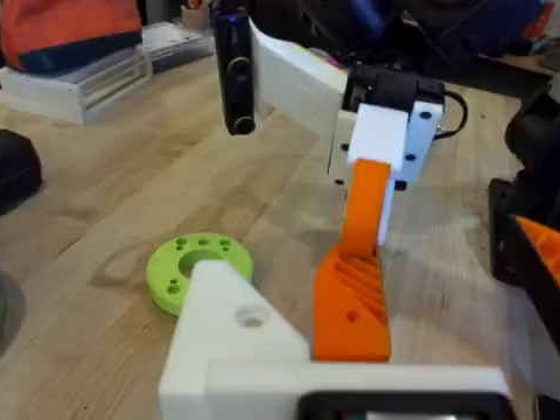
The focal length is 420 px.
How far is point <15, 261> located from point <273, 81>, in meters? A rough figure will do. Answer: about 0.27 meters
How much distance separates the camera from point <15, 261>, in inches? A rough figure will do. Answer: about 15 inches
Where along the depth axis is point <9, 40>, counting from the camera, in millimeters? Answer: about 529 millimeters
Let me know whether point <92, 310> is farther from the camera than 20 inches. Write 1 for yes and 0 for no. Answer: 0
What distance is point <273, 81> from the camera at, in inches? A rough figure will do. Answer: about 14 inches
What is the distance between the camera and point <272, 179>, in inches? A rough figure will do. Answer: about 21 inches
